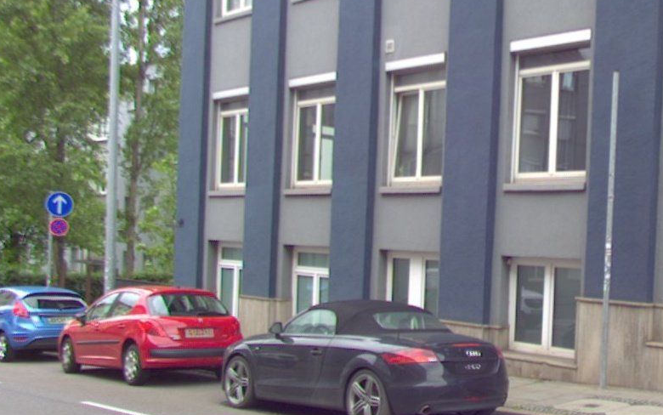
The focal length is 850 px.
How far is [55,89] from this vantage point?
29.5 meters

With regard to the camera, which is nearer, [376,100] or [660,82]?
[660,82]

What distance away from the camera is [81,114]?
29.6 meters

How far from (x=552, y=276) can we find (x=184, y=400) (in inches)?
215

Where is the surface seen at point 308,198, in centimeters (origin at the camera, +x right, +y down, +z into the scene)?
(-40, -16, 1713)

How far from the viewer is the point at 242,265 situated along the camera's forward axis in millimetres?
18670

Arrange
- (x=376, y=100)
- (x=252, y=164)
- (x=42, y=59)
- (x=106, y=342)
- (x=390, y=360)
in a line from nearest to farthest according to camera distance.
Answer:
(x=390, y=360)
(x=106, y=342)
(x=376, y=100)
(x=252, y=164)
(x=42, y=59)

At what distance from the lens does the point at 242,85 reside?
19222 millimetres

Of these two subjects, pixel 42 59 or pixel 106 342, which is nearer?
pixel 106 342

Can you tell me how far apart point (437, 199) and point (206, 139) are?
7.72 m

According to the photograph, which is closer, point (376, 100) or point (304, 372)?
point (304, 372)

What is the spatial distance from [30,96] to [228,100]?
12.6 meters

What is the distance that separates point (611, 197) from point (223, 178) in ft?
36.8

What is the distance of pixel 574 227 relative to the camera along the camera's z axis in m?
11.9

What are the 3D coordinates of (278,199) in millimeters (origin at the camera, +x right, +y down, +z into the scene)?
(-1005, -157, 17861)

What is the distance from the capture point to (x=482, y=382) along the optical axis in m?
8.73

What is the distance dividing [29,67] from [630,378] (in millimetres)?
23957

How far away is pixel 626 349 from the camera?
35.4ft

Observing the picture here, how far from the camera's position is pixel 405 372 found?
28.1 ft

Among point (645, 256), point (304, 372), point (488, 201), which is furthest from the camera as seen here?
point (488, 201)

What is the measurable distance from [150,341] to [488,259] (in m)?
5.15

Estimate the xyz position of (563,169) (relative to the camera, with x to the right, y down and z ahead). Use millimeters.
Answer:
(3527, -583, 12628)

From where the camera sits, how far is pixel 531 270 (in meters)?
13.5
